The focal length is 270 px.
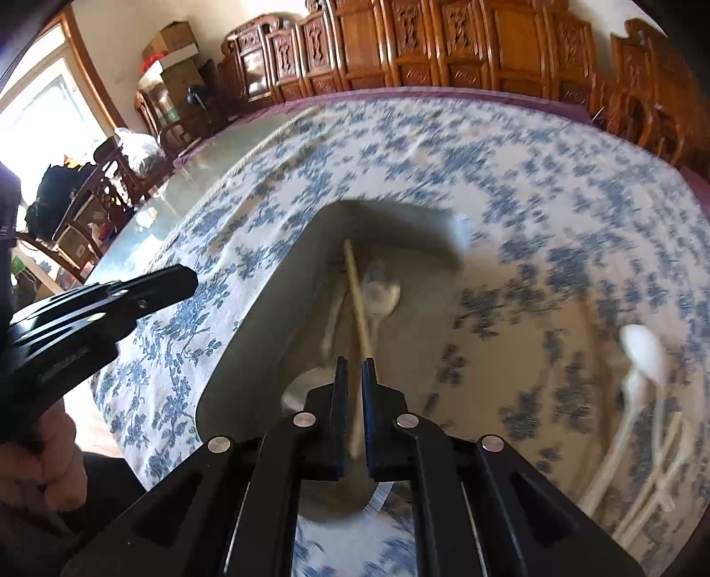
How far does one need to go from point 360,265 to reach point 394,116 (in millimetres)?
386

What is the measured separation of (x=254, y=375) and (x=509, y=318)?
0.632ft

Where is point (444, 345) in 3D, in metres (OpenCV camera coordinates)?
(0.064, 0.032, 0.184)

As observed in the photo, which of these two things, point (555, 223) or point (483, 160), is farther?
point (483, 160)

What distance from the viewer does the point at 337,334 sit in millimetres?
209

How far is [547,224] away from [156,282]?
323mm

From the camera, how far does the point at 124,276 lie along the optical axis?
0.383 meters

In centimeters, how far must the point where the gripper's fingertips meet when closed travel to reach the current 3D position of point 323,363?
7.4

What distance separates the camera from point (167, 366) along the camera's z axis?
0.233 meters

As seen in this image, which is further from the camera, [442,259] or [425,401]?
[442,259]

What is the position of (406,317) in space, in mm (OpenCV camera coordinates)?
(40, 13, 202)

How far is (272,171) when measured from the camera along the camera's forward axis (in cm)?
39.6

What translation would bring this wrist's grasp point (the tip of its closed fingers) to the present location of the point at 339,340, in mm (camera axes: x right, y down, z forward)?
(-12, -6, 77)

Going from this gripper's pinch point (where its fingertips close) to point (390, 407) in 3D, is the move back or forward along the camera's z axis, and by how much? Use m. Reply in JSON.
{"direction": "back", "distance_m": 0.041}

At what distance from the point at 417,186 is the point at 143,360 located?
38.4 centimetres

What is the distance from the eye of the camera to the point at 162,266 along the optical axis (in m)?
0.343

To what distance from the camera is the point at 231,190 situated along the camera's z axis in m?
0.412

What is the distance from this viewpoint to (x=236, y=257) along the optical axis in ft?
0.967

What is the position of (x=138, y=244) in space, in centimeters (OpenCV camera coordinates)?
(-45.5, -11.7, 43.7)

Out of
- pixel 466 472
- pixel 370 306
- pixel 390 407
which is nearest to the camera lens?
pixel 466 472

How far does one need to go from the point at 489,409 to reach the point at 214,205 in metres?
0.467

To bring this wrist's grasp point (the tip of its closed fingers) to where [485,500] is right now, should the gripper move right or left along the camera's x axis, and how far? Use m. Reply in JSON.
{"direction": "right", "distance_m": 0.033}

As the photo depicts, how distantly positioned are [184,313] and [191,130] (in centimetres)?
165.6

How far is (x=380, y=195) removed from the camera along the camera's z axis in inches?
11.62

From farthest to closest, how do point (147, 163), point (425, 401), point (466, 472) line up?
point (147, 163) > point (425, 401) > point (466, 472)

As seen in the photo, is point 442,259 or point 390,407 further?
point 442,259

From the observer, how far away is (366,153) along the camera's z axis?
36.4cm
